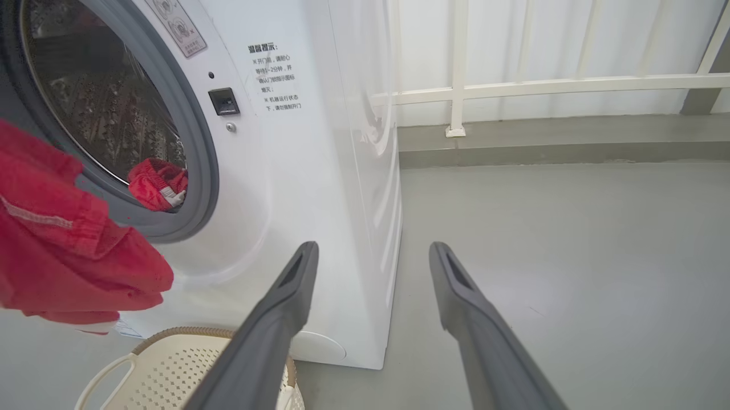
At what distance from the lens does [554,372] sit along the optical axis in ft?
1.519

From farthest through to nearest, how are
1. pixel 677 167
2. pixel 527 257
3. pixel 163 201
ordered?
pixel 677 167 > pixel 527 257 > pixel 163 201

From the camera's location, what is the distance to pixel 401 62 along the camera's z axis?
3.550 feet

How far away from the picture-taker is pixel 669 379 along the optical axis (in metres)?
0.418

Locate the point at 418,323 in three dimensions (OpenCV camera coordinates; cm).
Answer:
(11.0, 19.6, 58.0)

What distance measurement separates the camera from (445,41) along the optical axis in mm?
1019

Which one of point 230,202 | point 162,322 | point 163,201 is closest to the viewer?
point 230,202

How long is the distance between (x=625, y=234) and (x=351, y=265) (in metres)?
0.764

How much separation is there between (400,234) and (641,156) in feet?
2.974

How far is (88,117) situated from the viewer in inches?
18.63

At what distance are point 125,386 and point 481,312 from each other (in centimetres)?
58.5

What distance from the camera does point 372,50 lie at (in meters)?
0.359

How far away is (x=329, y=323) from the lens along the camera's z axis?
0.409 metres

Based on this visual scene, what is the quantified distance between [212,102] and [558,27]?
118.3 centimetres

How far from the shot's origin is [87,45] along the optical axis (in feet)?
1.575

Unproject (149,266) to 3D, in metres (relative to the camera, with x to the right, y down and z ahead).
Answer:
(-0.196, 0.035, 0.250)

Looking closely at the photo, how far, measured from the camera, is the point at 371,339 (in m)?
0.420

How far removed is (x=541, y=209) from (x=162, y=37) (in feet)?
2.977

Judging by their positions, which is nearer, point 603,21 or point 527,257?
point 527,257

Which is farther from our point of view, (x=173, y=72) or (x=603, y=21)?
(x=603, y=21)

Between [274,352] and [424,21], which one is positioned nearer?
[274,352]

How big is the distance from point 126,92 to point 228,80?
561 millimetres

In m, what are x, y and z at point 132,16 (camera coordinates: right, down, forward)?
(-0.188, -0.172, 0.213)
